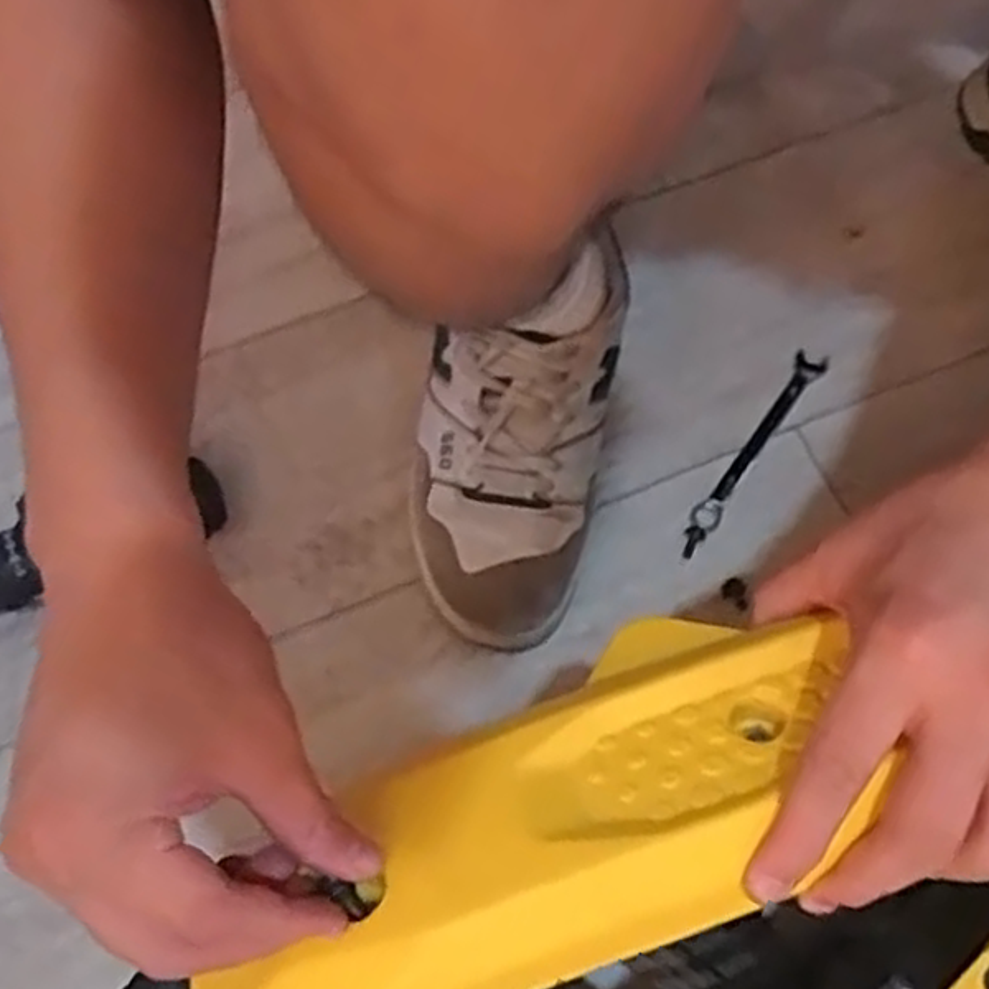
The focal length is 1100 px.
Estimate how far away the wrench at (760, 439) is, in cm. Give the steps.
Edges: (820, 357), (682, 555)
True size across the line of sight ≈ 15.6 cm
Size in the image = √((820 - 682)² + (555 - 357)²) = 241 px
Depth = focal length · true size / size in the image = 1100 · 15.6 / 241 = 71.2 cm
